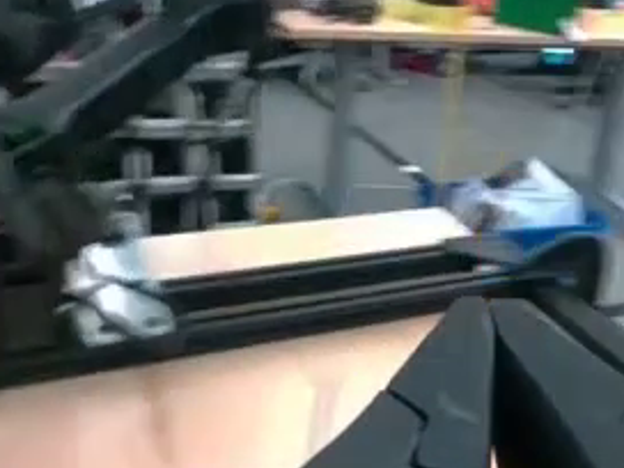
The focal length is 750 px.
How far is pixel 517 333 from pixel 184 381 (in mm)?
411

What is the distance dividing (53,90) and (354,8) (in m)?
1.908

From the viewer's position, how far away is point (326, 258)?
59.8 cm

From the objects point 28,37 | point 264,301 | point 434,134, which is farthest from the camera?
point 434,134

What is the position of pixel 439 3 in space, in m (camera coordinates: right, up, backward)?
(0.412, 0.743, -2.334)

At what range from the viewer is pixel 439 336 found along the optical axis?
0.091m

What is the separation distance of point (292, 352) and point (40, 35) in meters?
0.249

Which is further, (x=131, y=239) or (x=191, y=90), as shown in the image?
(x=191, y=90)

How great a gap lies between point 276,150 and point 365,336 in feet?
8.450

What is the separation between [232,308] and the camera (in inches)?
20.86

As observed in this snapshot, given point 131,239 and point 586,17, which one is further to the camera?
point 586,17

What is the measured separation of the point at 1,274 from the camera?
0.454 metres

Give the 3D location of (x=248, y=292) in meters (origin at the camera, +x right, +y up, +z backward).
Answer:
(-0.043, -0.042, -0.552)

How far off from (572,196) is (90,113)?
81.33 inches

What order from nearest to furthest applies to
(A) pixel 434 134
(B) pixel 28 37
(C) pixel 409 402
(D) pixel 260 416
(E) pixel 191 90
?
1. (C) pixel 409 402
2. (B) pixel 28 37
3. (D) pixel 260 416
4. (E) pixel 191 90
5. (A) pixel 434 134

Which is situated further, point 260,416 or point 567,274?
point 567,274

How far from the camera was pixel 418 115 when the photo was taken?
3679mm

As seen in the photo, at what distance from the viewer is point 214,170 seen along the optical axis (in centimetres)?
205.7

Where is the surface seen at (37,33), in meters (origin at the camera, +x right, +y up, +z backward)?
(-0.144, 0.107, -0.412)

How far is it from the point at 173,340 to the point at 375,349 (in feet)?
0.441

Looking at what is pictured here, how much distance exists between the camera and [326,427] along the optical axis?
444 mm

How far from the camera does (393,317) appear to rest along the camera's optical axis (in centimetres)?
55.2

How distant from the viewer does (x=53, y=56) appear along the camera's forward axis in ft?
1.451
